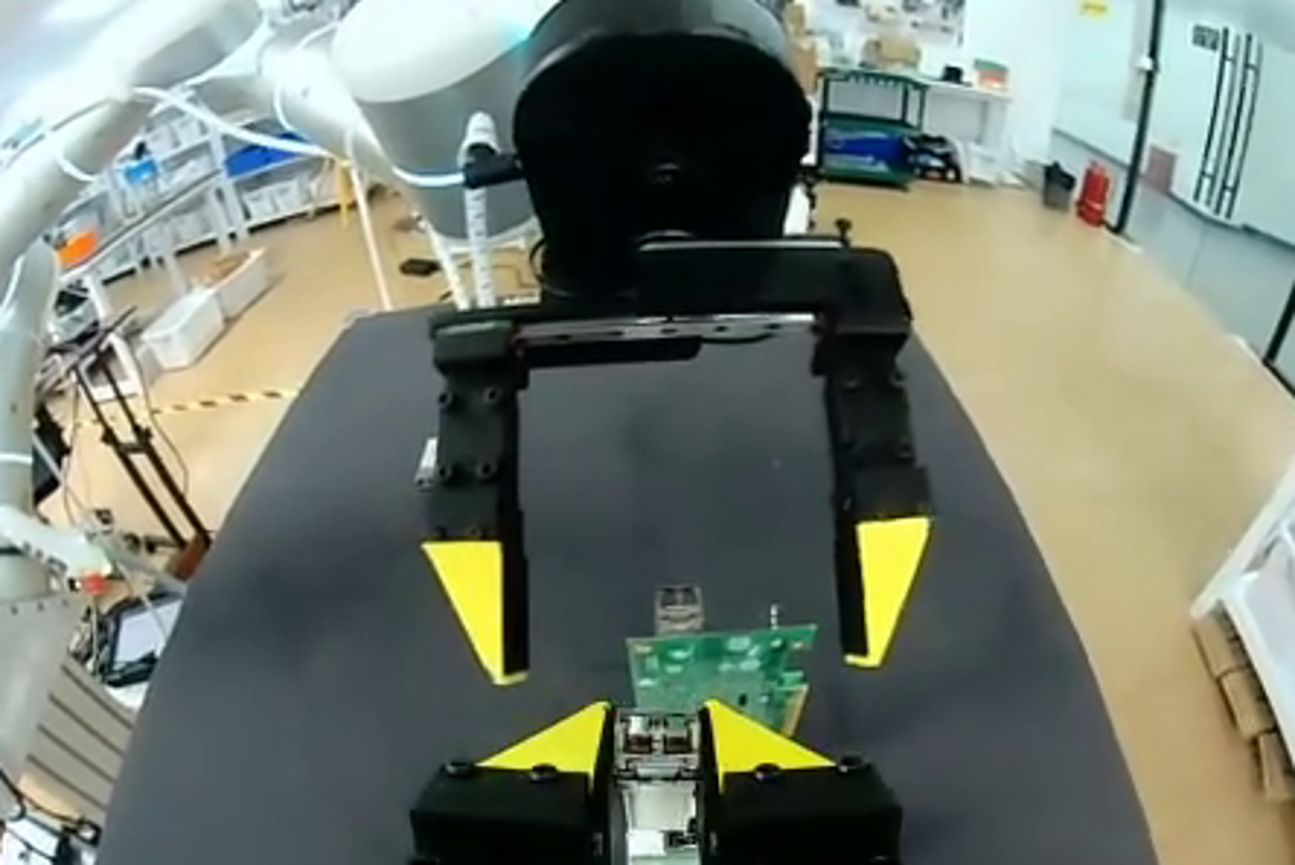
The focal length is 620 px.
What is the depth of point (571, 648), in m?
0.367
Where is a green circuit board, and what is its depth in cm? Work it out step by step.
Position in the image: (749, 668)
Edge pixels: (632, 680), (804, 680)
Span in the image = 804 - 632 = 172 px
Real span: about 6.6 cm
Distance = focal length * real span / span in the image = 620 * 6.6 / 172 = 23.8 cm
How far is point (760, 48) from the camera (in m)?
0.098
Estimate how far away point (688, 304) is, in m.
0.160
